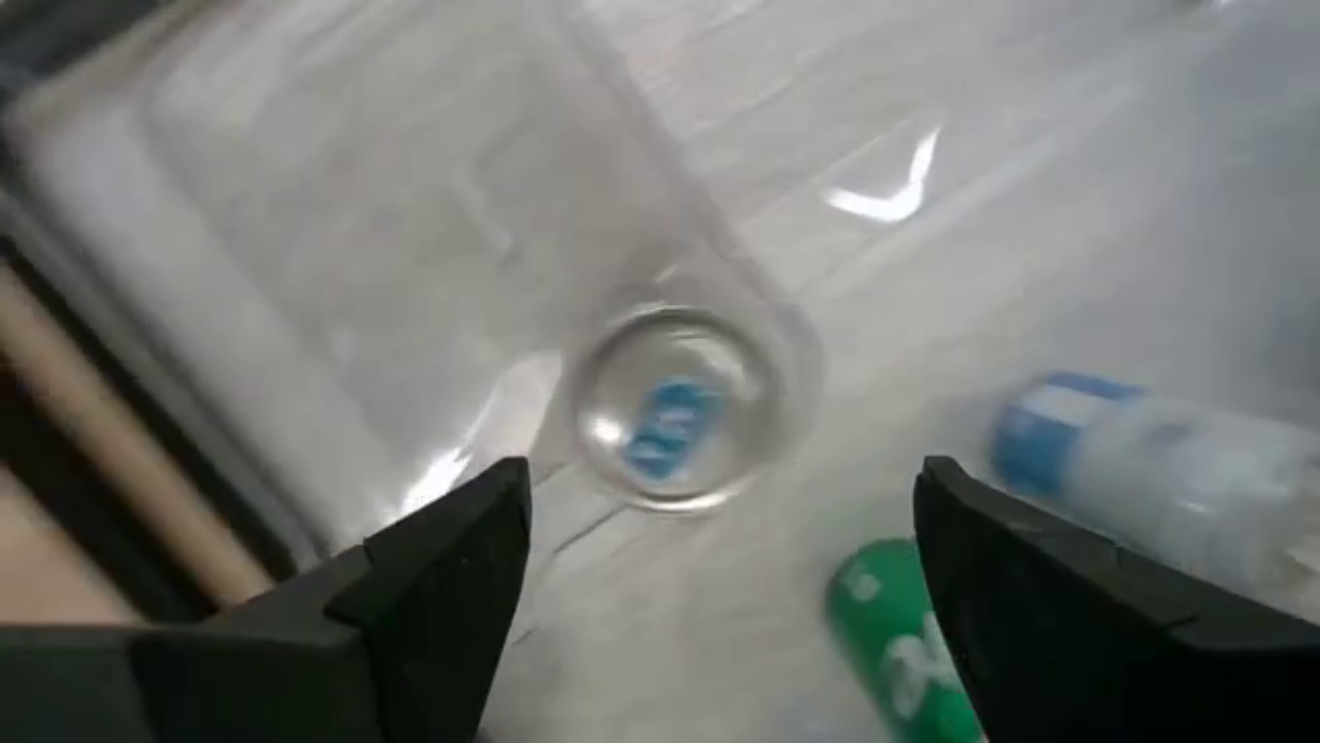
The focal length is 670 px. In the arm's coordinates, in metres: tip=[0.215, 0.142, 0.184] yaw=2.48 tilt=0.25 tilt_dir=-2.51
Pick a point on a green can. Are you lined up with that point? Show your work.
Green can: at (877, 599)
Where the gripper would land: (659, 372)
Offset right in the picture ≈ 0.090 m
Offset up in the picture ≈ -0.094 m
Picture right, in the arm's axes = (cos(yaw), sin(yaw)) = (cos(2.48), sin(2.48)) = (-0.789, 0.614)
Picture up, in the arm's axes = (-sin(yaw), cos(yaw)) = (-0.614, -0.789)
Move = offset right * picture right + offset up * picture up = 0.090 * (-0.789, 0.614) + (-0.094) * (-0.614, -0.789) = (-0.013, 0.129) m
New position = tip + move = (0.215, 0.142) + (-0.013, 0.129) = (0.202, 0.271) m
Distance to move = sqrt((-0.013)^2 + 0.129^2) = 0.130 m
Lined up (within 0.02 m)? 0.130 >= 0.02, so no
